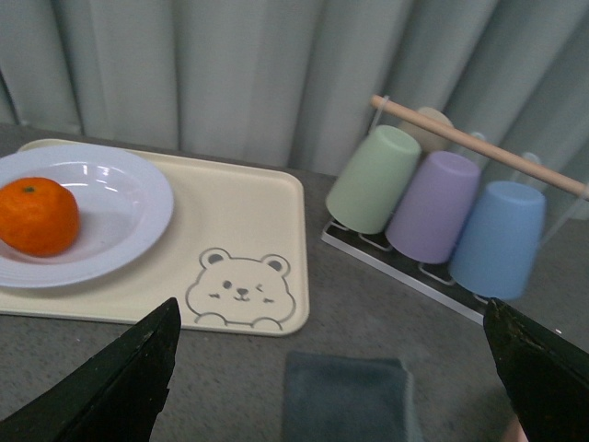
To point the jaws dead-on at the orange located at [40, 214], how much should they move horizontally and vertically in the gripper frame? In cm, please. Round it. 25 cm left, then 9 cm down
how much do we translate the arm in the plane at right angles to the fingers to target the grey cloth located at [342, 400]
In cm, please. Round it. 3 cm right, then 23 cm down
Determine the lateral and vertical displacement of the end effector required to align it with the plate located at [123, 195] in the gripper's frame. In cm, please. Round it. 23 cm left, then 13 cm down
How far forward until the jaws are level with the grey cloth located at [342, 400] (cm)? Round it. 13 cm
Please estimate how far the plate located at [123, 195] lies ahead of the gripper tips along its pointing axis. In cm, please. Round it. 35 cm
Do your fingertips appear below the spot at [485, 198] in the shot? yes
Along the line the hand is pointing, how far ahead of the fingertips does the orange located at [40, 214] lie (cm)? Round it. 22 cm
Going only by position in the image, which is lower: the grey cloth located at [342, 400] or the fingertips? the grey cloth located at [342, 400]
